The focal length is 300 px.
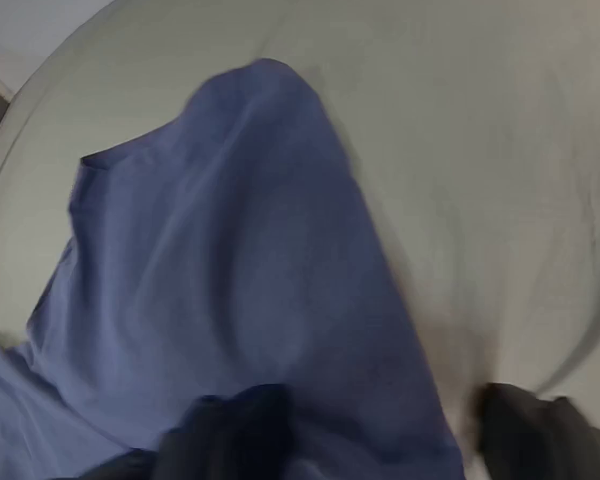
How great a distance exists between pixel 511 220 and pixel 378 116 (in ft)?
0.24

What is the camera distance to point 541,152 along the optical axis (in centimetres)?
9.8

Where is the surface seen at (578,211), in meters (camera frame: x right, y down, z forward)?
(0.109, -0.014, 0.085)

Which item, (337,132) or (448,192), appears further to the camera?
(337,132)

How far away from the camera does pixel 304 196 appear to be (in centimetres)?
12.2

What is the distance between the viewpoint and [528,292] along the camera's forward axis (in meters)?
0.08

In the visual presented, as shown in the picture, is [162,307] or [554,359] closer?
[554,359]

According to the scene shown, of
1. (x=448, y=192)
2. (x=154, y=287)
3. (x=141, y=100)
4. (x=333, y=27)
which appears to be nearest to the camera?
(x=448, y=192)

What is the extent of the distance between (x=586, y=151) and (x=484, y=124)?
0.05 m

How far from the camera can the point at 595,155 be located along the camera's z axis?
89mm

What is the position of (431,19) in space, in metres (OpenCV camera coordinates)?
(0.072, -0.144, 0.149)

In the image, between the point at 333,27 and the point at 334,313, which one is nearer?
the point at 334,313

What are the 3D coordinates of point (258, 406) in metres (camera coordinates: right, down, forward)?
(-0.016, 0.054, 0.091)

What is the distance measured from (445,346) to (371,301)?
0.03 m

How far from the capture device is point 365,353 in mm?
96

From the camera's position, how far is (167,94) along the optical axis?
190 millimetres

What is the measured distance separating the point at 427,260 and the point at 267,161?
8.1cm

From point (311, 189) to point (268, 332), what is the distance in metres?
0.06

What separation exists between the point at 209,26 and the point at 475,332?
0.29 meters

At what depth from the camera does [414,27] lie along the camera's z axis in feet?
0.49

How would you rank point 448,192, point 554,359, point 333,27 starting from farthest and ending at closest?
point 333,27, point 448,192, point 554,359

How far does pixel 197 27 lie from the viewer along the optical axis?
0.748 feet

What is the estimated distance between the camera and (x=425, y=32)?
14.4 cm
